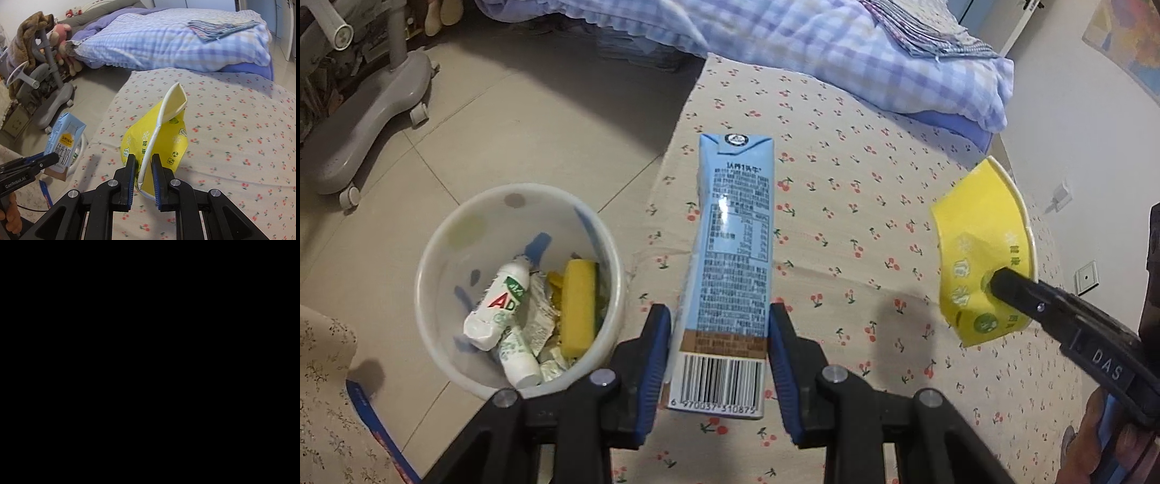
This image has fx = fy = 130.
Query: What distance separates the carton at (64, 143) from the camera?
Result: About 7.6 in.
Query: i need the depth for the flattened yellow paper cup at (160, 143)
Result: About 5.4 in.
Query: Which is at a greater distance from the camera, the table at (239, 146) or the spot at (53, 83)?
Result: The spot at (53, 83).
